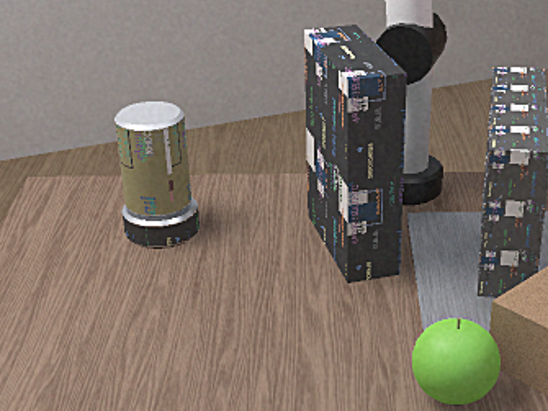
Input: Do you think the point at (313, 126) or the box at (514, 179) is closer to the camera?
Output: the box at (514, 179)
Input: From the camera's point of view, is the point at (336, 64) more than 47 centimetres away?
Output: yes
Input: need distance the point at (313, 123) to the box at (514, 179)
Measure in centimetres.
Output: around 24.6 centimetres
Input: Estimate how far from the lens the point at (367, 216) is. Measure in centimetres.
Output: around 99.3 centimetres
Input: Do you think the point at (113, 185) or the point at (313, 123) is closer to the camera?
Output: the point at (313, 123)
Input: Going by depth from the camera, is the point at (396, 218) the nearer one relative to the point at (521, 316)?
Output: no
